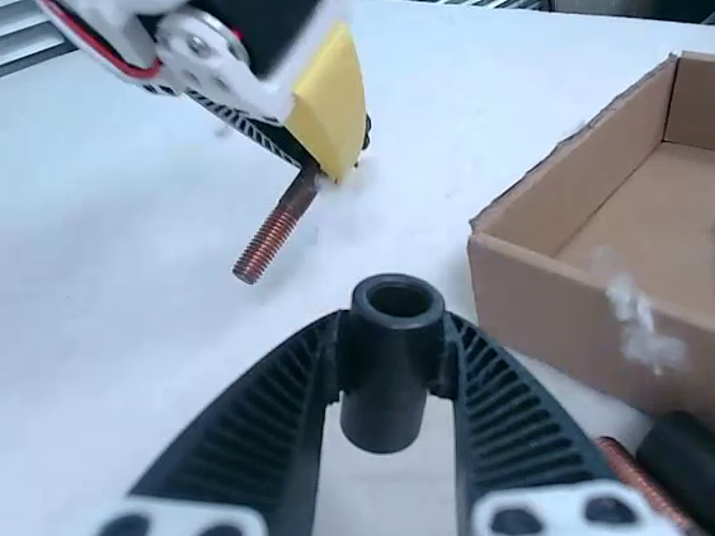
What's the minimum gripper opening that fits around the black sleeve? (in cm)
2.2
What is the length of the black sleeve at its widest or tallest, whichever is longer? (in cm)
4.1
